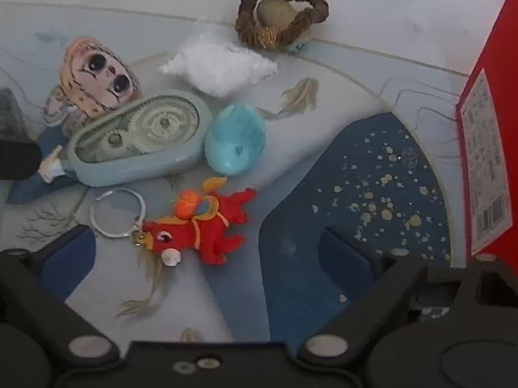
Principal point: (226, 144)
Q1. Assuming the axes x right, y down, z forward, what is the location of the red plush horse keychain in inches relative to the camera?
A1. (-0.8, 1.9, 7.3)

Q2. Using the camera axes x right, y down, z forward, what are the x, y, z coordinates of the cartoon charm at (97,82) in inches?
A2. (-2.5, -1.2, 8.6)

